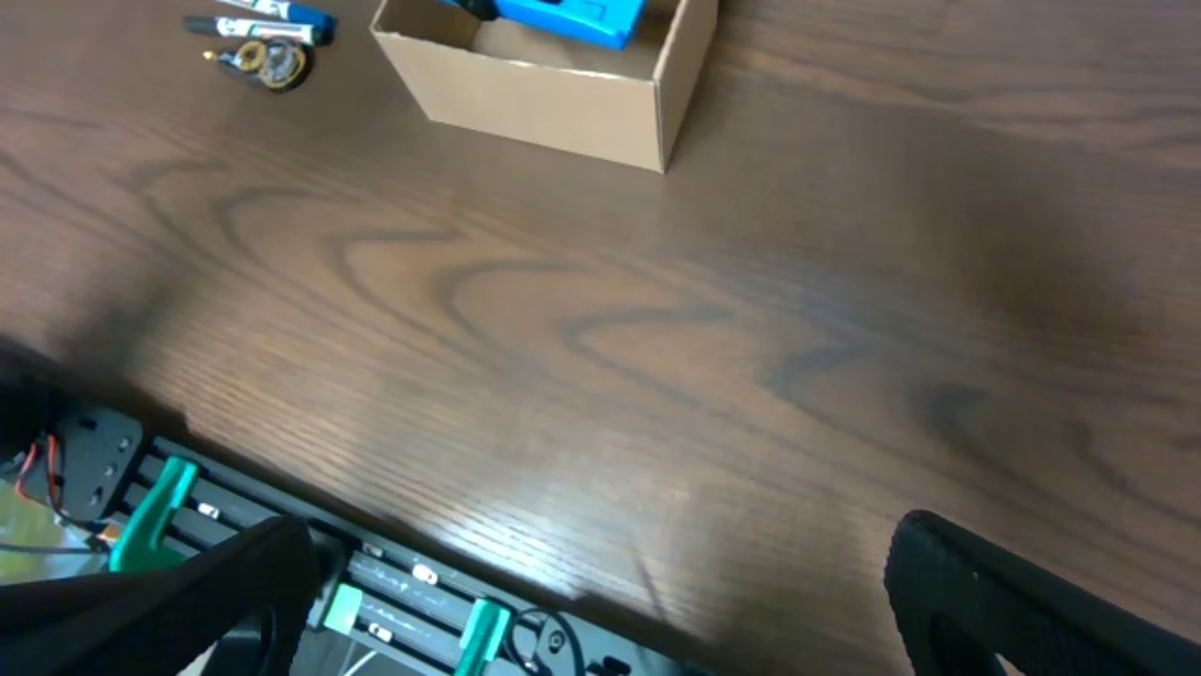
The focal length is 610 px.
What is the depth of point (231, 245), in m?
0.470
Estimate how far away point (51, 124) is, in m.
0.533
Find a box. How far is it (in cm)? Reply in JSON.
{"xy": [518, 83], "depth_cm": 38.2}
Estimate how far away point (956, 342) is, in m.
0.375
